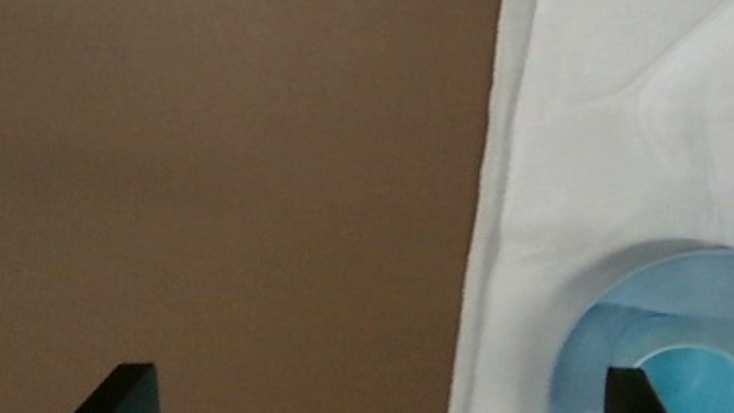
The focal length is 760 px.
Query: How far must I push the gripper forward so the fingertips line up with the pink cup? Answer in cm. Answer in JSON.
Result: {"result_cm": null}
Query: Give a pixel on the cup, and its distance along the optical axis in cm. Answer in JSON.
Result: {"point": [721, 394], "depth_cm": 45.7}
